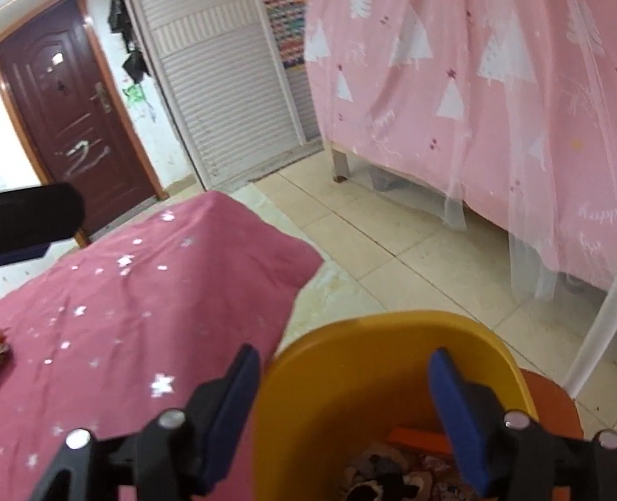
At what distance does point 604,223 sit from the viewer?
0.595 metres

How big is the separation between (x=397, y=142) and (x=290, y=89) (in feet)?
3.889

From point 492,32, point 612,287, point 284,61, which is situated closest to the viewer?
point 612,287

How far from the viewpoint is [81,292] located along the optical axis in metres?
0.263

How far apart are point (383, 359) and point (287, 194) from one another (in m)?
1.754

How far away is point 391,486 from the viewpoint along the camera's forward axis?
30.5cm

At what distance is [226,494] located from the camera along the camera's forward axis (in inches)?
4.95

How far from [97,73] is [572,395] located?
304.9cm

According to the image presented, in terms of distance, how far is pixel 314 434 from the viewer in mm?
331

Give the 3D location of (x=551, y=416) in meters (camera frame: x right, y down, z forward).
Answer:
(0.313, 0.215, 0.317)

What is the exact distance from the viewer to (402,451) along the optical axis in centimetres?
36.2

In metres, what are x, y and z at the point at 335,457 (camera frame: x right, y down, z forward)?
(0.028, 0.252, 0.357)

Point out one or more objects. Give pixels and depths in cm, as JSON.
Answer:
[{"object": "tiled floor", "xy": [393, 255], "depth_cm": 131.4}, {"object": "pink star-printed cloth", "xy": [117, 322], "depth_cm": 20.8}, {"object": "yellow plastic bin", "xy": [393, 327], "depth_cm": 27.6}, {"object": "pink tree-patterned curtain", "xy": [530, 63], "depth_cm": 65.2}, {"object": "orange seat", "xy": [558, 410], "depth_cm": 32.0}]

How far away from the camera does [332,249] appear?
145.5cm

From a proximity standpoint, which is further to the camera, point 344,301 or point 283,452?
point 344,301

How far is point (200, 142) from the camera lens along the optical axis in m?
2.037

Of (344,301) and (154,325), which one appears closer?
(154,325)

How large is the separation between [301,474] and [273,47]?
7.373 ft
